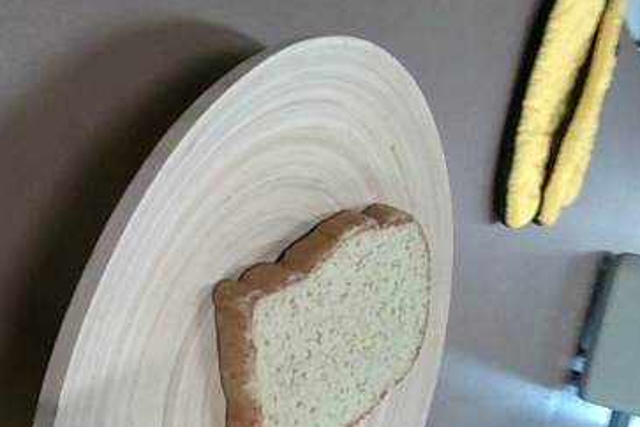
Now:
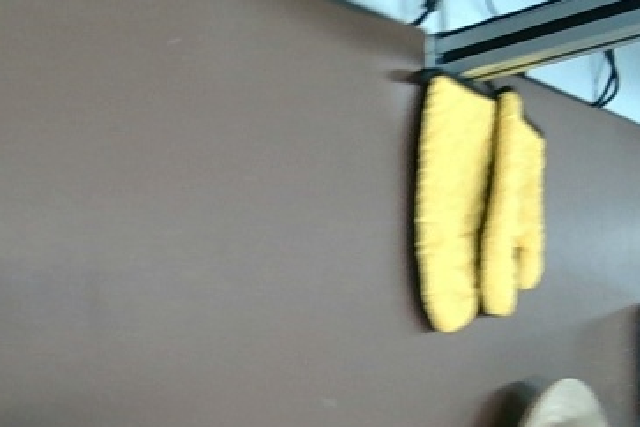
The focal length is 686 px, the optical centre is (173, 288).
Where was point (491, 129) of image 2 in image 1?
[594, 29]
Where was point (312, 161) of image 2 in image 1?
[472, 0]
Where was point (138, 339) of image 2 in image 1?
hidden
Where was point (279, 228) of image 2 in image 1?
[434, 63]
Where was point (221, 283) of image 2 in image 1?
hidden
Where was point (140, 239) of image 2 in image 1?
[338, 20]
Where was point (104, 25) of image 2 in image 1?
out of view
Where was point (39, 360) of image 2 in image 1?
hidden
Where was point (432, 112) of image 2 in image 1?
out of view
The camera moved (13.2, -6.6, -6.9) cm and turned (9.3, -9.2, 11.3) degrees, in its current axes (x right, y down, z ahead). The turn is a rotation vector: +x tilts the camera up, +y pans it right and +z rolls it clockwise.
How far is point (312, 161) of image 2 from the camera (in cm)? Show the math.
Match in image 1: (472, 0)
Lens distortion: small
Without the rotation = (472, 0) rotated by (-9.3, 9.2, -11.3) degrees = (535, 43)
Shift in x = 535 - 312 = 223 px
Pixels from centre = 535 - 173 = 362 px
Depth = (focal length * move right - pixels from centre * move ahead) / shift = (686 * 13.2 - 362 * (-6.9)) / 223 = (9055.2 - (-2497.8)) / 223 = 11553 / 223 = 51.8 cm
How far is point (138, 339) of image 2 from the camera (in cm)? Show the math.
Match in image 1: hidden, so can't triangulate
Depth: about 40.2 cm
